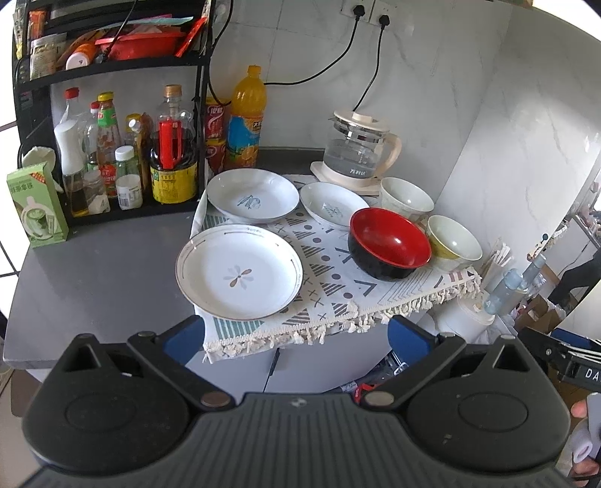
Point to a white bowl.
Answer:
(405, 196)

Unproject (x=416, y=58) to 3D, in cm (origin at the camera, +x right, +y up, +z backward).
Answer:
(39.2, 63.2, -70.2)

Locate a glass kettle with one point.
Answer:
(358,149)

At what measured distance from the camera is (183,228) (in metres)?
0.52

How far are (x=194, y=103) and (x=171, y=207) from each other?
26.0 cm

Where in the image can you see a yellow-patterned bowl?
[454,242]

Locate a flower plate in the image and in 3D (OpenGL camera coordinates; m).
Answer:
(239, 272), at (-0.097, -0.037, -0.462)

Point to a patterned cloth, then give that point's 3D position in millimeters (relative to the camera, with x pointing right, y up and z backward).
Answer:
(338, 289), at (72, -70, -486)

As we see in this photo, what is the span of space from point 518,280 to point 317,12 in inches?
41.48

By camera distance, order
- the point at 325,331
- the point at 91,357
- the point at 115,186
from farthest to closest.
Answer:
1. the point at 115,186
2. the point at 325,331
3. the point at 91,357

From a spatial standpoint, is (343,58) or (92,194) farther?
(343,58)

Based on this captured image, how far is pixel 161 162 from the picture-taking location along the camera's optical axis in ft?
1.56

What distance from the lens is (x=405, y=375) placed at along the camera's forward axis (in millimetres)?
70

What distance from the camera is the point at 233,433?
0.155 ft

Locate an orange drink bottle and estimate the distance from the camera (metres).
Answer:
(246, 116), 0.592 metres

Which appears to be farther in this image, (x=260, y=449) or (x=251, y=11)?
(x=251, y=11)

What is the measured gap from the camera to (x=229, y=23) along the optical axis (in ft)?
1.56

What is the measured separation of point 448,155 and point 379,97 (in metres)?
0.54

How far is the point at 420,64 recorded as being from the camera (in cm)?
72.0

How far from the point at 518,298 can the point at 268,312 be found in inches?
52.02

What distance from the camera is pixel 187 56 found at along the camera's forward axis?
36.9 cm

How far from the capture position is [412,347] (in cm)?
11.0

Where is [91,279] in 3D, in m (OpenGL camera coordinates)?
(-0.356, -0.050, -0.388)
